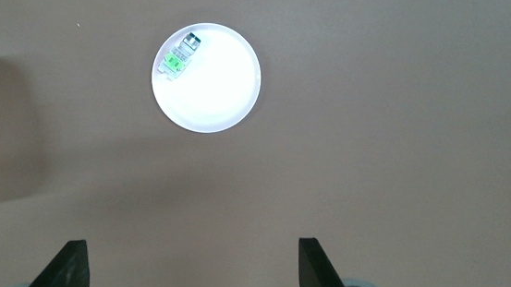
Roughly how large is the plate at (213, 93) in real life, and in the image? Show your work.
Physical span ≈ 18.5 cm
Opposite edges: (206, 23), (206, 132)
Span in pixels = 132 − 23 = 109 px
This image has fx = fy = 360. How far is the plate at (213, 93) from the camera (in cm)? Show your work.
Depth = focal length × physical span ÷ span in pixels = 360 × 18.5 ÷ 109 = 61.1 cm
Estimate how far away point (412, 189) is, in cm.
63.7
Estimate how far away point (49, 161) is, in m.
0.642
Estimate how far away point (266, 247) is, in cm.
65.4
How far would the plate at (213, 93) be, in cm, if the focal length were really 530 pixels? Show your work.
Depth = focal length × physical span ÷ span in pixels = 530 × 18.5 ÷ 109 = 90.0 cm
